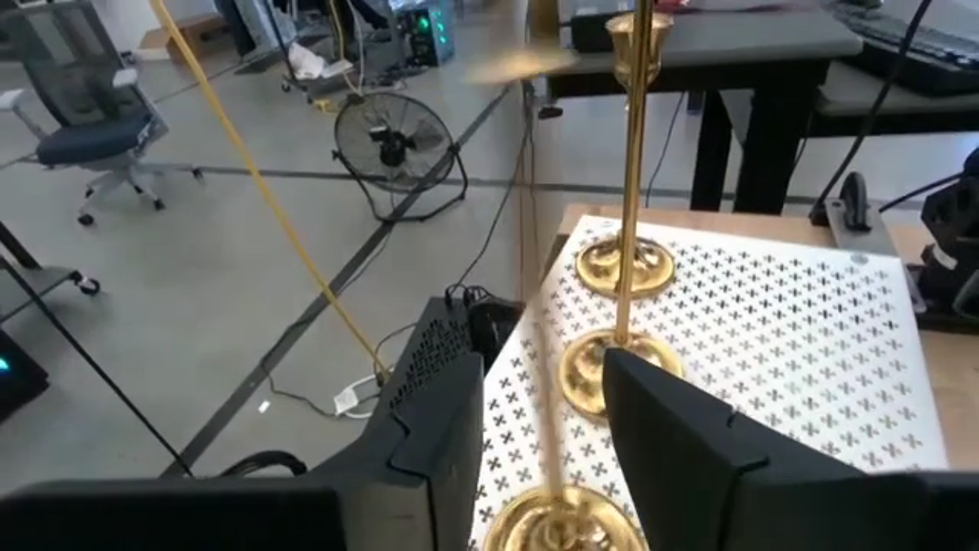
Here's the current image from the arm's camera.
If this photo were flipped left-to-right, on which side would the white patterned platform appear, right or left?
Left
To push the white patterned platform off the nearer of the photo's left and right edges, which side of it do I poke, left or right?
Left
